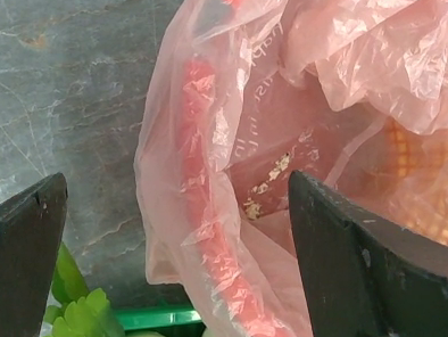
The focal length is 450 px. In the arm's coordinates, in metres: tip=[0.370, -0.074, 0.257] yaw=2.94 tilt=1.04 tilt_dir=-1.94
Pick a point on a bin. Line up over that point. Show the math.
Bin: pixel (357, 58)
Where the gripper would land: (150, 187)
Gap right in the picture ≈ 0.132 m
Gap up in the picture ≈ 0.075 m
Picture right, in the arm's axes = (cos(yaw), sin(yaw)) = (cos(2.94), sin(2.94)) = (-0.980, 0.200)
Picture up, in the arm's axes = (-sin(yaw), cos(yaw)) = (-0.200, -0.980)
Move = gap right × picture right + gap up × picture up = 0.132 × (-0.980, 0.200) + 0.075 × (-0.200, -0.980) = (-0.144, -0.047) m
New position = tip + move = (0.370, -0.074) + (-0.144, -0.047) = (0.226, -0.121) m
Length of the move = √((-0.144)² + (-0.047)²) = 0.151 m
Already lined up (within 0.02 m)? 0.151 ≥ 0.02, so no
